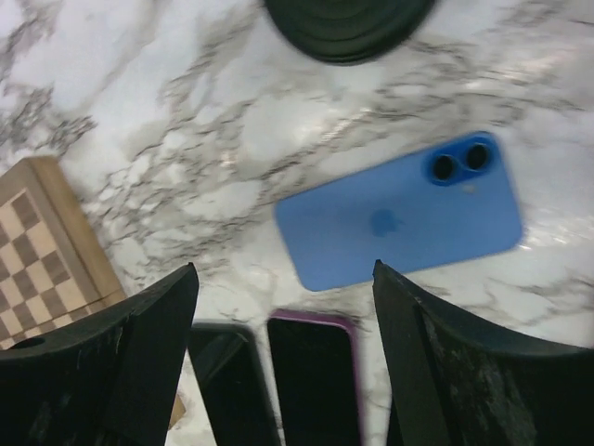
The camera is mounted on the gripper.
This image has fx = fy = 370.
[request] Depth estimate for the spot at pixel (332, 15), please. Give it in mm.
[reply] 203 millimetres
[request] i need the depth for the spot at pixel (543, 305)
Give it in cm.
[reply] 21.3 centimetres
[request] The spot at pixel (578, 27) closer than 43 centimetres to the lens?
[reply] Yes
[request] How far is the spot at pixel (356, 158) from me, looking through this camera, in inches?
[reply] 9.1 inches
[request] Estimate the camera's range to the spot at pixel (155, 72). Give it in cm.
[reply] 27.3 centimetres
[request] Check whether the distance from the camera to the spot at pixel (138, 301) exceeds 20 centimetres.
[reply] No
